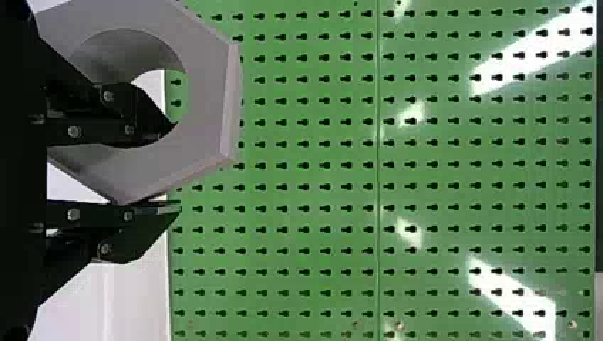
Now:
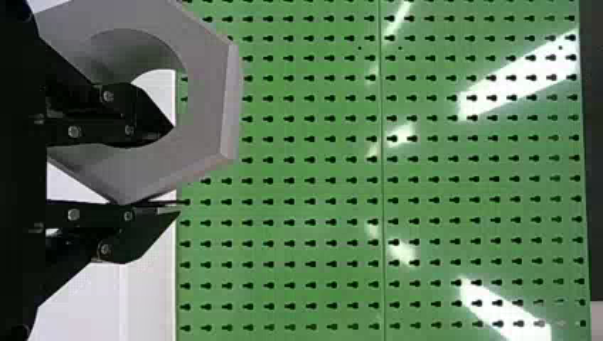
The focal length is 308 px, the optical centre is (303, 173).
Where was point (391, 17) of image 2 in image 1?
out of view
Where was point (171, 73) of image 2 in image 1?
hidden
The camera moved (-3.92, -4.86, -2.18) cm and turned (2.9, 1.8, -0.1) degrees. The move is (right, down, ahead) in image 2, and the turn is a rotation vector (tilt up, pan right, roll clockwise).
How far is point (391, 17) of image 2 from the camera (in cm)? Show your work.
In image 1: out of view, so can't triangulate
Estimated depth ~ 75.6 cm
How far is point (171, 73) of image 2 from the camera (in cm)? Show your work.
In image 1: hidden, so can't triangulate
Estimated depth ~ 71.8 cm
